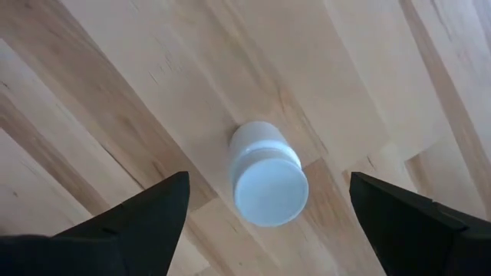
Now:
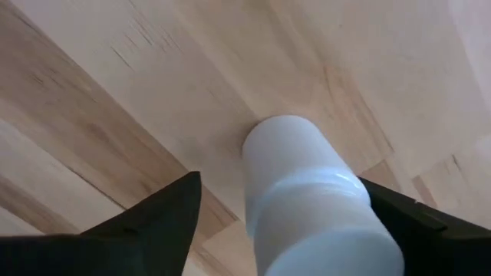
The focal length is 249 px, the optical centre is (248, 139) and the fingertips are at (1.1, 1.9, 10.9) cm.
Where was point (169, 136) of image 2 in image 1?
[179, 133]
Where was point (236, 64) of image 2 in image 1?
[225, 86]
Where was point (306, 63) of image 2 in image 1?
[267, 87]
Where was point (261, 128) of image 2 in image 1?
[239, 128]
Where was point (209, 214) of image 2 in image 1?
[197, 192]
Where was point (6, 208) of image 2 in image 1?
[61, 184]
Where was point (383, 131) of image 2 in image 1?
[319, 136]
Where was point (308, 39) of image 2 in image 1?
[268, 72]
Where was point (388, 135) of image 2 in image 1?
[322, 140]
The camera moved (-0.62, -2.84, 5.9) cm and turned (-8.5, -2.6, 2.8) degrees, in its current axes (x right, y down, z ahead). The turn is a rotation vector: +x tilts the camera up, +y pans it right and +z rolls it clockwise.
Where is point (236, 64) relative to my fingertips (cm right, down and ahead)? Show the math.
Match in image 1: (225, 86)
Lens distortion: small, but the point shifts too little to triangulate reliably
Estimated depth ≈ 10.5 cm
Right of the camera = (x − centre x) × depth / focal length = (236 − 248) × 10.5 / 249 = -0.5 cm
Down from the camera = (y − centre y) × depth / focal length = (64 − 139) × 10.5 / 249 = -3.2 cm
From the fingertips = (right, down, depth) − fingertips = (-0.5, -3.2, 10.5) − (1.1, 1.9, 10.9) = (-1.6, -5.1, -0.4) cm
Would the fingertips close on that exact spot? no
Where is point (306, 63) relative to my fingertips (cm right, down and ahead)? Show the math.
Match in image 1: (267, 87)
Lens distortion: small
With the camera's turn undone = (267, 87) rotated by (8.5, 2.6, -2.8) degrees = (276, 45)
Shift in x = 276 − 306 = -30 px
Pixels from centre = 276 − 248 = 28 px
Depth = (focal length × move right − pixels from centre × move ahead) / shift = (249 × (-0.62) − 28 × 5.9) / (-30) = (-154.38 − 165.2) / (-30) = -319.58 / (-30) = 10.7 cm
Right of the camera = (x − centre x) × depth / focal length = (306 − 248) × 10.7 / 249 = 2.5 cm
Down from the camera = (y − centre y) × depth / focal length = (63 − 139) × 10.7 / 249 = -3.3 cm
From the fingertips = (right, down, depth) − fingertips = (2.5, -3.3, 10.7) − (1.1, 1.9, 10.9) = (1.4, -5.2, -0.2) cm
Would the fingertips close on that exact spot? no
